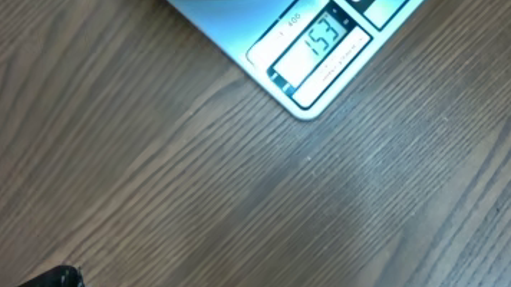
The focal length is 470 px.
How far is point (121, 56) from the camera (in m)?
0.33
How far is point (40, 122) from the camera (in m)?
0.33
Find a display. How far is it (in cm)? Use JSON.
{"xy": [323, 33], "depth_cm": 31.2}
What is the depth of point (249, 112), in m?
0.33
